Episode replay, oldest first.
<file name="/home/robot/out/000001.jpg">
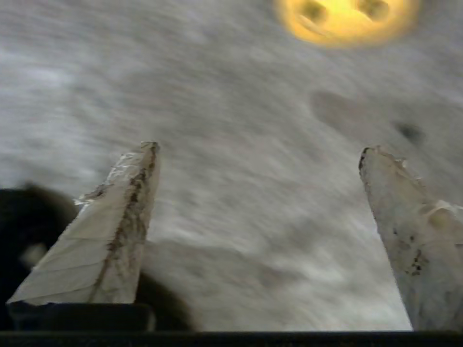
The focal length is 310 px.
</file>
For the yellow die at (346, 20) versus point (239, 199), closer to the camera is the yellow die at (346, 20).
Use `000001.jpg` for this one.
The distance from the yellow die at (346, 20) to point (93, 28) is 18.1 cm.
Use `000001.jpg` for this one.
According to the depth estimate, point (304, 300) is 34.7 cm from the camera.
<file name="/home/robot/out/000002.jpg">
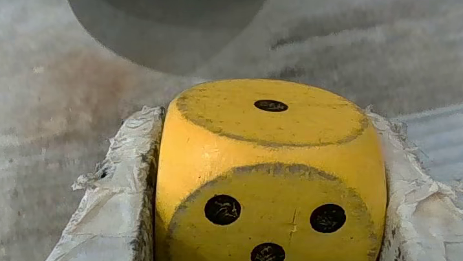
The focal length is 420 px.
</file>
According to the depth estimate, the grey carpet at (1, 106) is 96.6 cm from the camera.
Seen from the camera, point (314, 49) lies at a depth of 95.3 cm.
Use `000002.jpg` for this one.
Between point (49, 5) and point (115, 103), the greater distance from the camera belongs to point (49, 5).
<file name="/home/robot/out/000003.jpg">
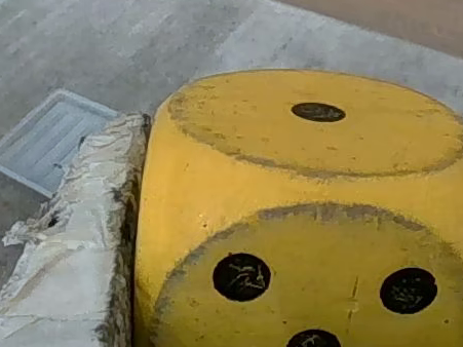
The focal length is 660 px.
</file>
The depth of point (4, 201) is 100.2 cm.
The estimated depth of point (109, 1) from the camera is 131.1 cm.
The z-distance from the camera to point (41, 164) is 103.3 cm.
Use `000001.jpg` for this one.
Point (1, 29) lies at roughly 25.2 cm from the camera.
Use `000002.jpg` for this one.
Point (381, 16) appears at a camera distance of 98.8 cm.
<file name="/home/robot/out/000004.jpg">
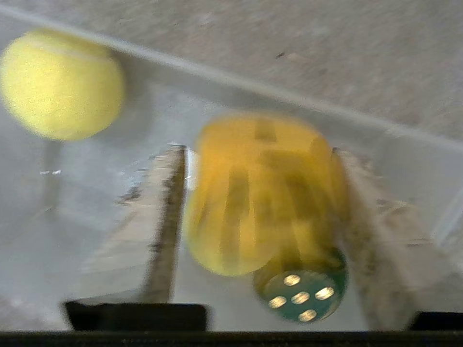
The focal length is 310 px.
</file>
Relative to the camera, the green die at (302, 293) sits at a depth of 19.5 cm.
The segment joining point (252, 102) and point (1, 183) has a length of 23.6 cm.
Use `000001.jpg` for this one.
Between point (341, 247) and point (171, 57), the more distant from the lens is point (341, 247).
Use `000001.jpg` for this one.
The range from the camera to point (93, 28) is 22.2 cm.
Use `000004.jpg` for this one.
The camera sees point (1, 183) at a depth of 27.4 cm.
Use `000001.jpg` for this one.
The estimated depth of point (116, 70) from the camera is 23.8 cm.
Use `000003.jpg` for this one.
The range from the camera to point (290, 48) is 114.3 cm.
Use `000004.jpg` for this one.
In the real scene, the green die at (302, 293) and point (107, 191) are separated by 17.3 cm, point to point.
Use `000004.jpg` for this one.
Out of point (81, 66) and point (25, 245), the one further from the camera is point (25, 245).
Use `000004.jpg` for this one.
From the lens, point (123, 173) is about 25.0 cm away.
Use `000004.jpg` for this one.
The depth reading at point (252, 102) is 21.0 cm.
